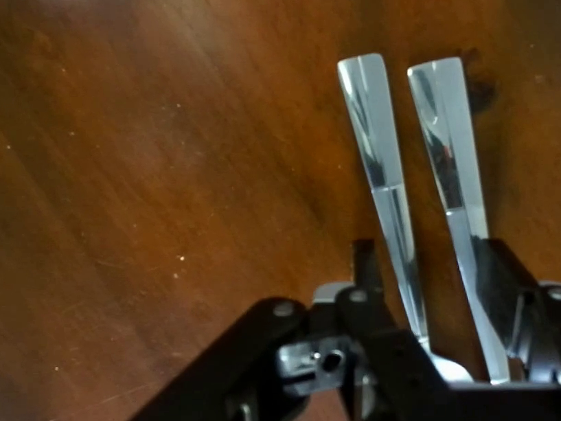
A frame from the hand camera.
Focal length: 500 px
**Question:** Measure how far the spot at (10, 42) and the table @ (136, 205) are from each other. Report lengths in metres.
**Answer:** Roughly 0.07m in a straight line.

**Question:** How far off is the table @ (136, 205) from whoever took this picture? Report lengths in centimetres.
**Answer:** It's roughly 18cm from the lens.

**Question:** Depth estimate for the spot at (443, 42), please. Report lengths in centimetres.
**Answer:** Somewhere near 17cm.

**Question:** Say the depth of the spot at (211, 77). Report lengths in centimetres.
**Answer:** Depth: 17cm.

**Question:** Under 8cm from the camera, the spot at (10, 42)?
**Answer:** No

